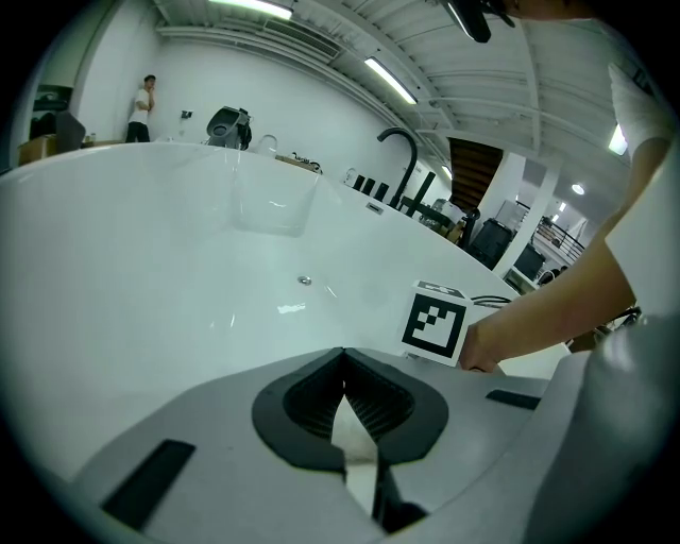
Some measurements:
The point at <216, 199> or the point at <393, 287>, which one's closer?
The point at <393, 287> is nearer.
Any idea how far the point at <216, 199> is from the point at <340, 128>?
I get 341.0 cm.
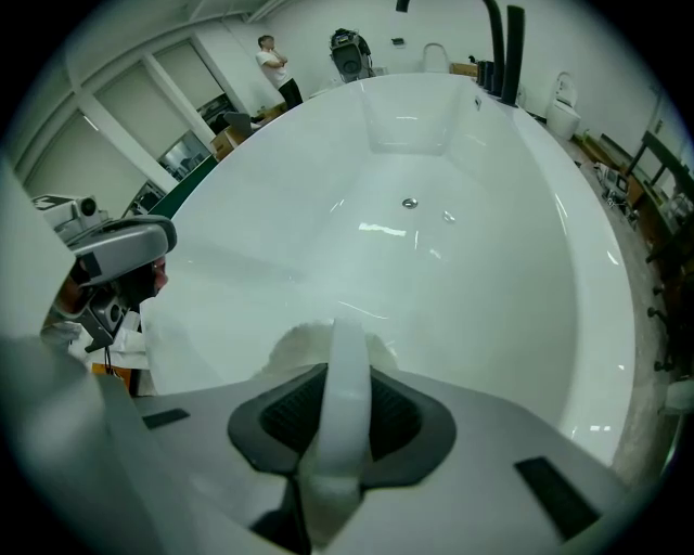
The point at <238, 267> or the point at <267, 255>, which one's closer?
The point at <238, 267> is nearer.
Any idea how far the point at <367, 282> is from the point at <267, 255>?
I get 37.1 cm.
